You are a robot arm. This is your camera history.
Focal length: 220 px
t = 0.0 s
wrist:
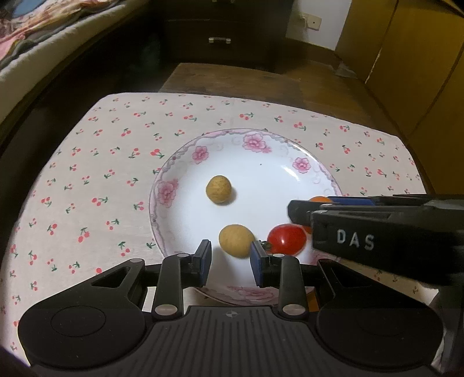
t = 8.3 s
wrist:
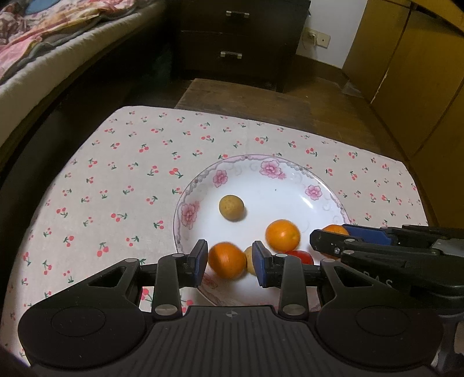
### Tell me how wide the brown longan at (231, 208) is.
1.0in.

